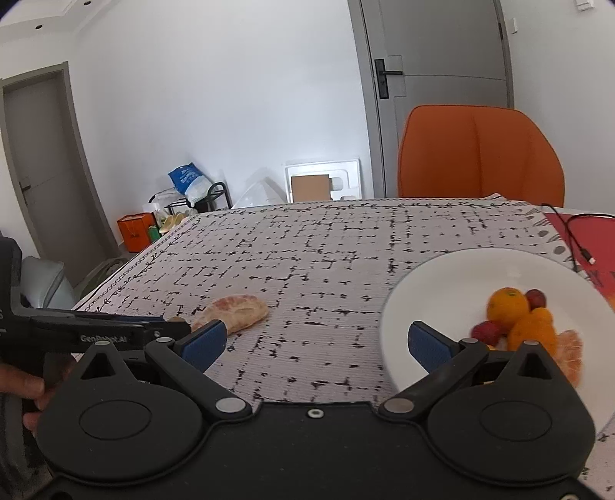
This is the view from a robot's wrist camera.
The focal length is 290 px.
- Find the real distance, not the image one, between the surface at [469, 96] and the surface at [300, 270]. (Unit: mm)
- 1558 mm.
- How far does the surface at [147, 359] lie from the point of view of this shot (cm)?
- 7.4 cm.
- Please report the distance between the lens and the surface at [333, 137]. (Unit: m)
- 1.610 m.
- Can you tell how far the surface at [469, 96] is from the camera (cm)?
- 125.5 cm.
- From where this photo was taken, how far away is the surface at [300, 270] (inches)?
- 12.9 in.
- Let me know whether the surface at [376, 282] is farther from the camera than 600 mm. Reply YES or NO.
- NO.
